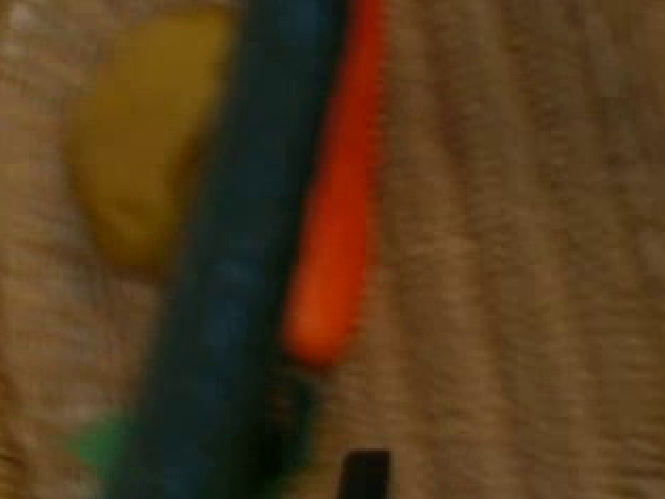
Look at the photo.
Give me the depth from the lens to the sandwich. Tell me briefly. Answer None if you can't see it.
None
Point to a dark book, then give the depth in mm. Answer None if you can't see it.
None
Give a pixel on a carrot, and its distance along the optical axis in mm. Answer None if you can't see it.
x=344, y=163, 408 millimetres
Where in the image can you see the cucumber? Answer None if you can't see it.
x=253, y=203
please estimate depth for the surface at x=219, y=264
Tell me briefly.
Looks like 356 millimetres.
